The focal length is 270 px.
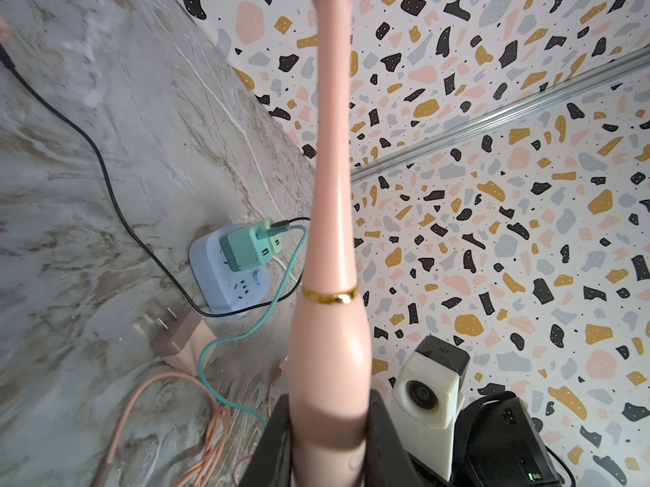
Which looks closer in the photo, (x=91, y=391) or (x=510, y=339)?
(x=91, y=391)

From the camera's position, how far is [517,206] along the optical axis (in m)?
0.741

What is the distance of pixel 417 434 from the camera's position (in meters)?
0.181

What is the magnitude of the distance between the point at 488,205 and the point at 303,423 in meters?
0.845

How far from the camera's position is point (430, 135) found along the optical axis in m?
0.820

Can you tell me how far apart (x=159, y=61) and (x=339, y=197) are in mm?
394

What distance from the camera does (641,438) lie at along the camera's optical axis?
553mm

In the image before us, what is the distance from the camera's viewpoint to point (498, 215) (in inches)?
29.59

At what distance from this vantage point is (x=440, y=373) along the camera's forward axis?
16.3 cm

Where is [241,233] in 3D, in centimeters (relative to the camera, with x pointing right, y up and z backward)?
(-9.0, 1.0, -29.3)

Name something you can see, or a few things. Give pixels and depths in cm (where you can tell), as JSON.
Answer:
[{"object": "pale blue power strip", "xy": [228, 290], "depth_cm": 29.9}, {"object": "green adapter", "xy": [246, 250], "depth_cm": 29.4}, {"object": "pink cable", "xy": [127, 412]}, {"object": "black cable", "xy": [105, 177]}, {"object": "pink charger", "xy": [182, 341], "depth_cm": 23.6}]

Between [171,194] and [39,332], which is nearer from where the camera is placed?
[39,332]

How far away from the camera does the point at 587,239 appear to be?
0.675m

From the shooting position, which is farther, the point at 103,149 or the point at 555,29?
the point at 555,29

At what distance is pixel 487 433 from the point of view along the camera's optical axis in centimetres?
22.0

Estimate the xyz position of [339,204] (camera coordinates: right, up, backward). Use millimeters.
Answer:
(3, 8, -62)

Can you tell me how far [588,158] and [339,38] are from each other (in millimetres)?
945

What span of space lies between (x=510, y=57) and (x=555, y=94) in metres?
0.216
